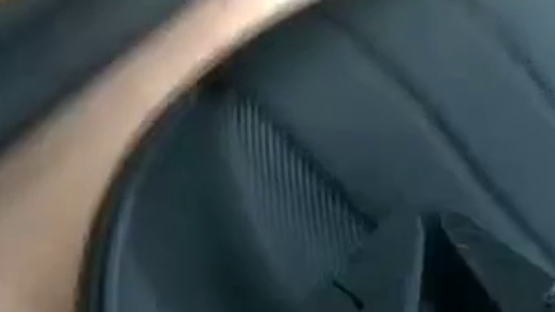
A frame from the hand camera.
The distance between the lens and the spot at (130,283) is twelve centimetres.
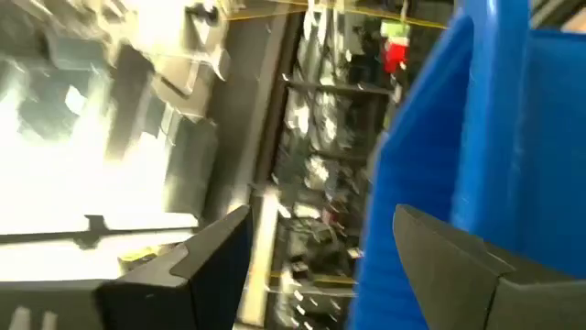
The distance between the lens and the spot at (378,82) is three hundred seventy-four centimetres.
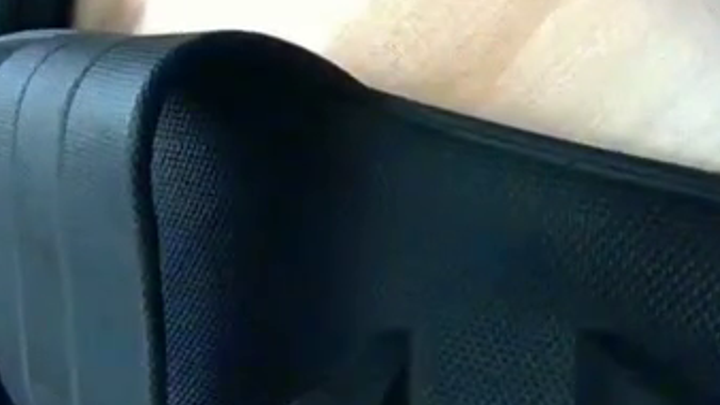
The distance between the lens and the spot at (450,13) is fourteen centimetres.
